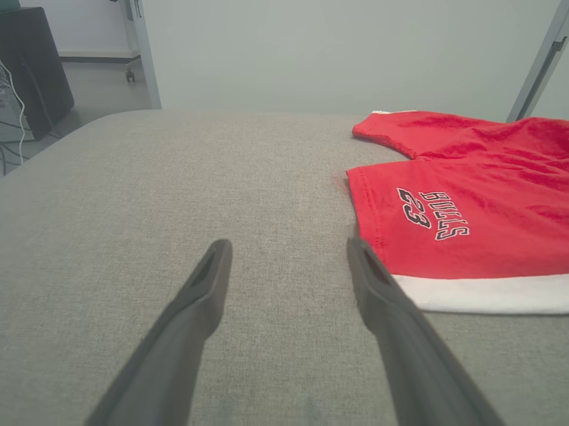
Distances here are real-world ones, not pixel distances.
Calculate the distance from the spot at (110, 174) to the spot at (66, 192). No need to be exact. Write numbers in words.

forty-two millimetres

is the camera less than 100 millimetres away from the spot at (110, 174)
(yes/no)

no

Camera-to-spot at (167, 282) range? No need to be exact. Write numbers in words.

two hundred six millimetres

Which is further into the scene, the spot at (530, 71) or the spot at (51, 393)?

the spot at (530, 71)

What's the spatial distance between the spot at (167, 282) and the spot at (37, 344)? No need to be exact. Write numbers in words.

eighty-one millimetres

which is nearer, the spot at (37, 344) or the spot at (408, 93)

the spot at (37, 344)

